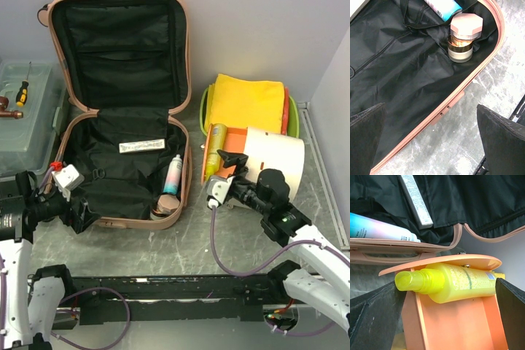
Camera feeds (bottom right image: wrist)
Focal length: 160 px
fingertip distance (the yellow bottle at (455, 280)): 1.2 cm
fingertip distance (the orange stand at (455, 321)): 10.9 cm
